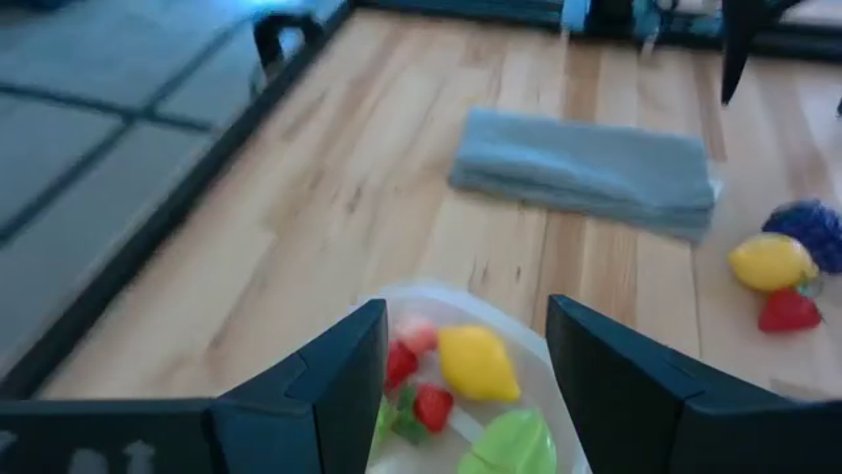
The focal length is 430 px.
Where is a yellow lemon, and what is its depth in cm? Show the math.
Pixel: (478, 369)
Edge pixels: (479, 327), (479, 399)
Size in the image = 399 - 327 = 72 px
True size ≈ 4.4 cm
Distance from the camera = focal length * true size / size in the image = 430 * 4.4 / 72 = 26.3 cm
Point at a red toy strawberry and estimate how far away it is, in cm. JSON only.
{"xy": [401, 364], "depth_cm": 27.8}
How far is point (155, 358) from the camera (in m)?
0.31
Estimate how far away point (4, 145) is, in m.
1.90
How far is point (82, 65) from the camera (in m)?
2.30
